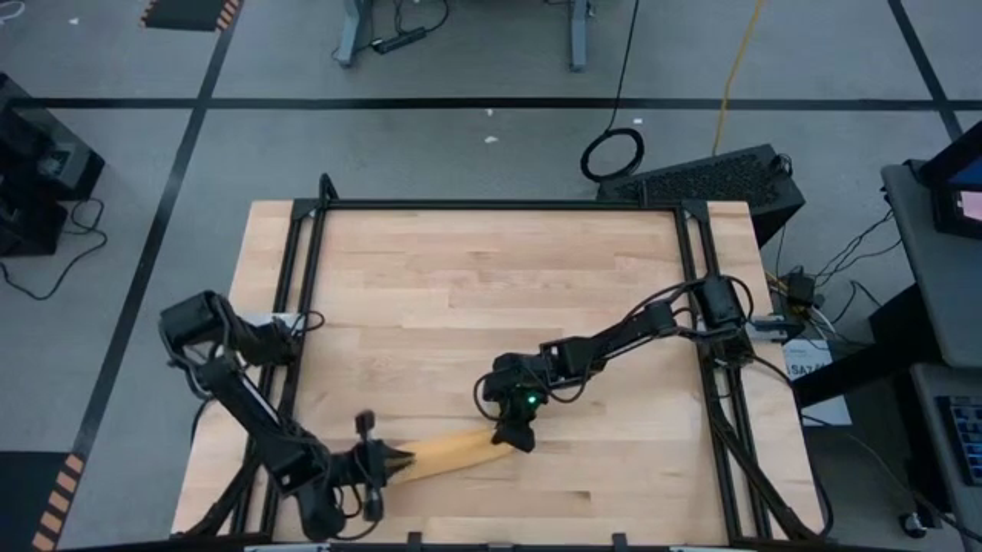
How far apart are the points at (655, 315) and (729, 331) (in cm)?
10.2
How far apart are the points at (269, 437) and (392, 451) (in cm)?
23.1
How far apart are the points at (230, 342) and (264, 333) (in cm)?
22.3
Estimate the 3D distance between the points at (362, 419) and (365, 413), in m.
0.011
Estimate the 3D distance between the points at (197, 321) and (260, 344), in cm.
22.1
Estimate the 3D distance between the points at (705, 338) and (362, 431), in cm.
58.0
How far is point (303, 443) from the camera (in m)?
0.741
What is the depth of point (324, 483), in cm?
76.1
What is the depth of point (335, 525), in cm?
73.6
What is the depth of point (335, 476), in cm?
79.6
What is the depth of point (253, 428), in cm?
69.7
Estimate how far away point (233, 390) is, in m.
0.663
